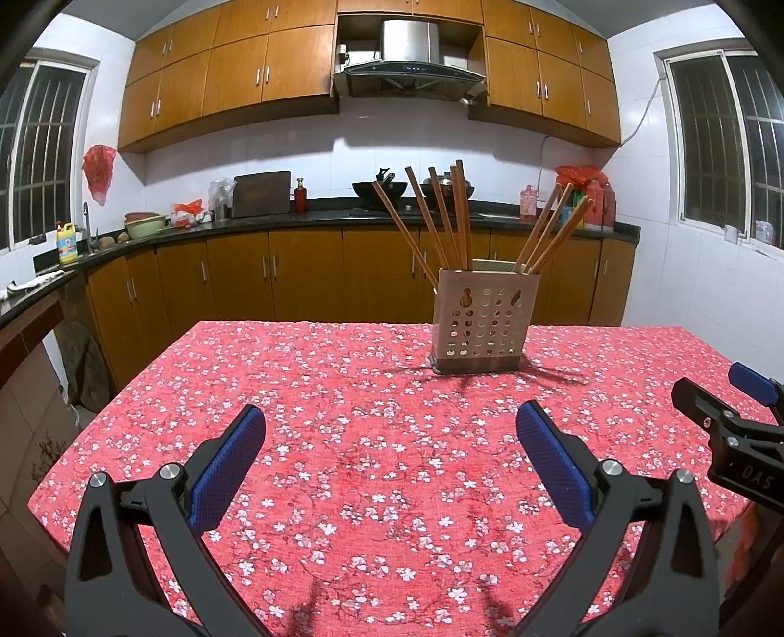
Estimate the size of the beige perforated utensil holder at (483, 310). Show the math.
True size ≈ 15.6 cm
Edge pixels: (479, 372), (489, 260)
Apparent size = √((489 - 479)² + (372 - 260)²) = 112 px
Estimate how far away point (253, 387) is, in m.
0.35
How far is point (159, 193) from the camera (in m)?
1.71
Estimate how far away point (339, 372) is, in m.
0.40
